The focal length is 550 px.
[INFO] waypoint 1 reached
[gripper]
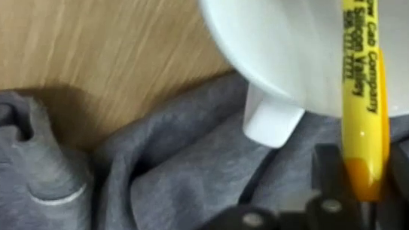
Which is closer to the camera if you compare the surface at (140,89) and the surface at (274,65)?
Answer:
surface at (274,65)
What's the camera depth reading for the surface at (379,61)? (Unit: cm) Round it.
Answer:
15
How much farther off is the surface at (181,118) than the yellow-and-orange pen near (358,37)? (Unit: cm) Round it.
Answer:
11
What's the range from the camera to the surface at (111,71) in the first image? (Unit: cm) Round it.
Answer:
27
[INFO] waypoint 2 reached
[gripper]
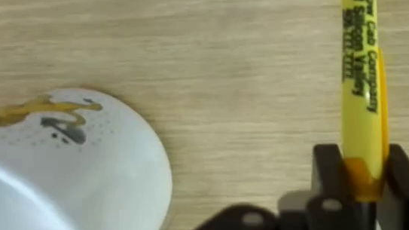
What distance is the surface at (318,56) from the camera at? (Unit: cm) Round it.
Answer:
20
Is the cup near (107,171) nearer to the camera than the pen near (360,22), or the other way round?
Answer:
pen
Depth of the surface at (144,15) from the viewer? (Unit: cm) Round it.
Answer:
21
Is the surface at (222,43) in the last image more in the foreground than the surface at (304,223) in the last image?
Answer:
no
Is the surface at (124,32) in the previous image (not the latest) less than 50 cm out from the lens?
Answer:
yes
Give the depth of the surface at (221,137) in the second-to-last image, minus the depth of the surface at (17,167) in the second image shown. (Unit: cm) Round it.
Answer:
8
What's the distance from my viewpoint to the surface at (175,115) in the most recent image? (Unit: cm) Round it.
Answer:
22
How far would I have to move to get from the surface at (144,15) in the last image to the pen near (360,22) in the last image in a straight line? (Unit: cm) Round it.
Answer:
9
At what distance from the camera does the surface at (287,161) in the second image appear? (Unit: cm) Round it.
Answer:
22
